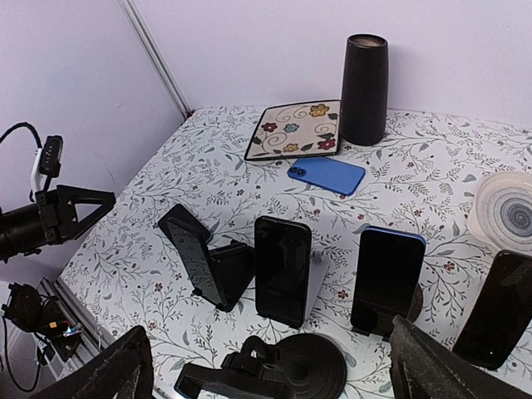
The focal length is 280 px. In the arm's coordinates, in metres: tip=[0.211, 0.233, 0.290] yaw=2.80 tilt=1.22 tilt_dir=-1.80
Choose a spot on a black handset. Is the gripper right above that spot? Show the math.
Black handset: at (283, 241)
Where the gripper would land: (340, 389)
Gap right in the picture ~ -0.033 m
Gap up in the picture ~ 0.157 m
Picture right, in the arm's axes = (cos(yaw), sin(yaw)) = (cos(2.80), sin(2.80)) = (-0.942, 0.335)
Picture up, in the arm's axes = (-sin(yaw), cos(yaw)) = (-0.335, -0.942)
Move = gap right * picture right + gap up * picture up = -0.033 * (-0.942, 0.335) + 0.157 * (-0.335, -0.942) = (-0.022, -0.159) m
Goal = tip + move = (0.211, 0.233) + (-0.022, -0.159) = (0.189, 0.074) m
Distance to move = sqrt((-0.022)**2 + (-0.159)**2) = 0.161 m
Lined up (within 0.02 m)? 0.161 >= 0.02, so no
